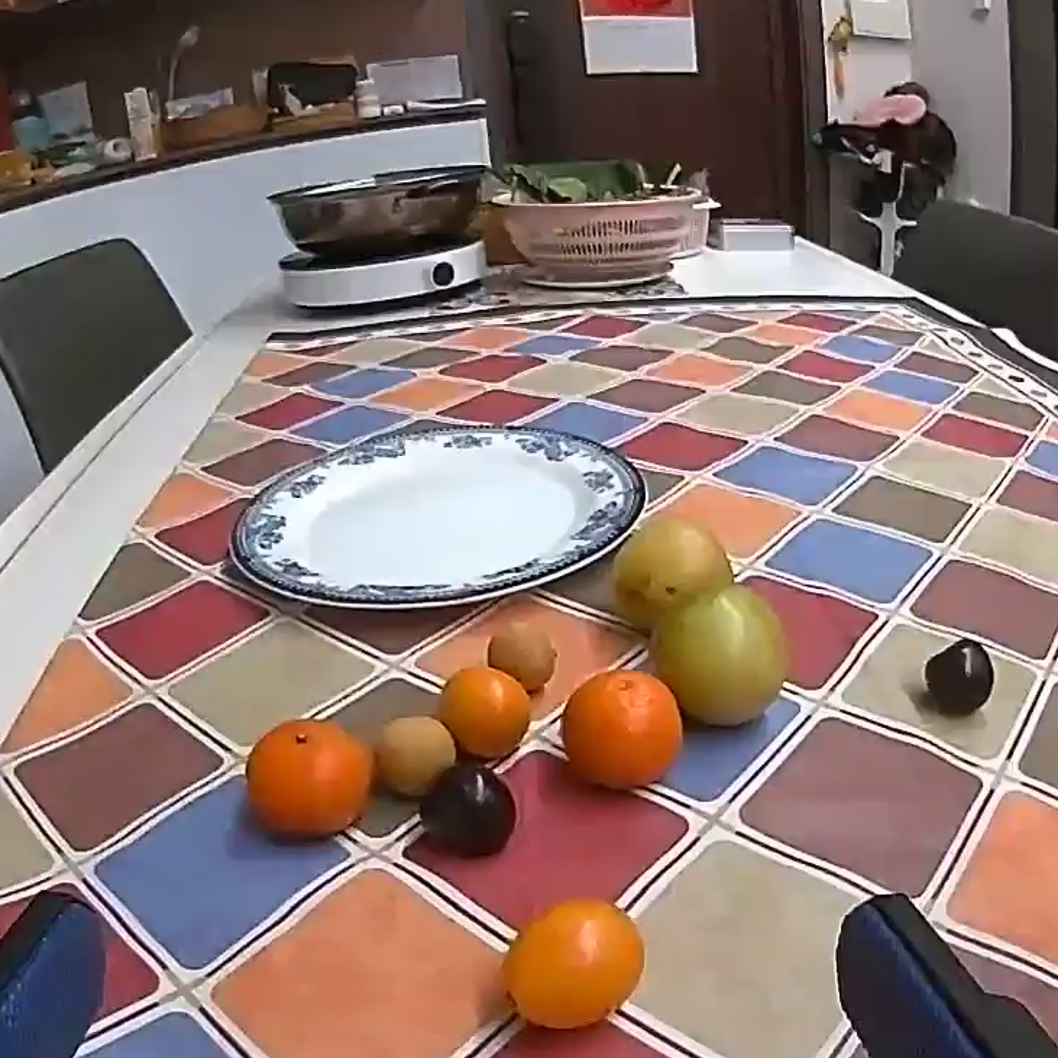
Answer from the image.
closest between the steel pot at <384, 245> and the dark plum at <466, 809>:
The dark plum.
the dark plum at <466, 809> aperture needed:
2.9 centimeters.
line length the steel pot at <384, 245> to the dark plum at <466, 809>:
84.5 centimeters.
